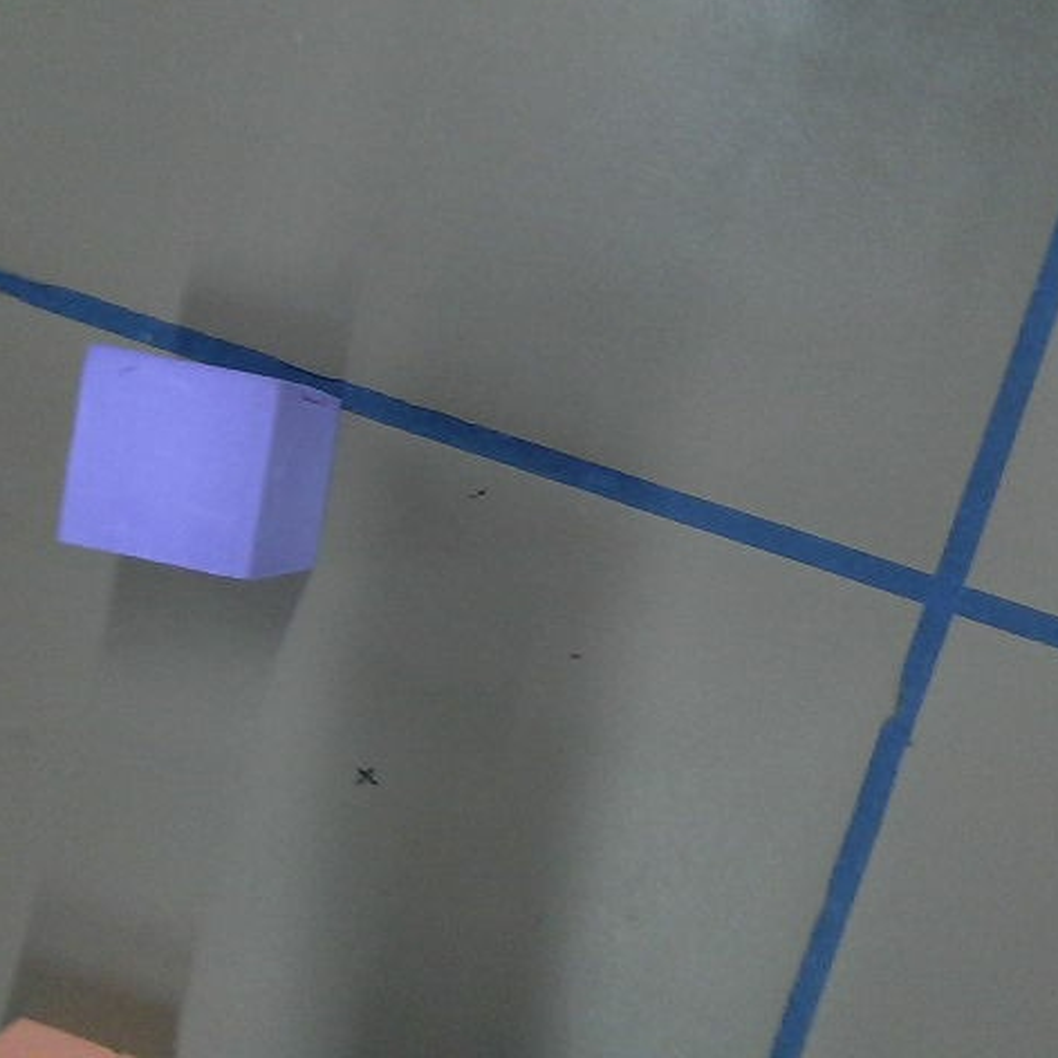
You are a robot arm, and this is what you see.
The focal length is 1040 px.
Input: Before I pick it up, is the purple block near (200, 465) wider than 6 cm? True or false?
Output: True
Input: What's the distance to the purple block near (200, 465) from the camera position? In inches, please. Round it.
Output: The camera is 12 in from the purple block near (200, 465).
